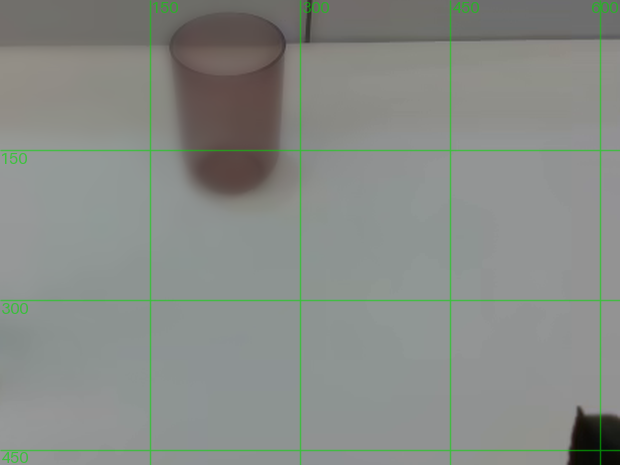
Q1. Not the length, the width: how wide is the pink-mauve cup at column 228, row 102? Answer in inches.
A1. 2.5 inches

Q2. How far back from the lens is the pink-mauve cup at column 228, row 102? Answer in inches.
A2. 19.7 inches

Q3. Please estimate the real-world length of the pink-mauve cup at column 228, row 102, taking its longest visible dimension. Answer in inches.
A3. 4.4 inches

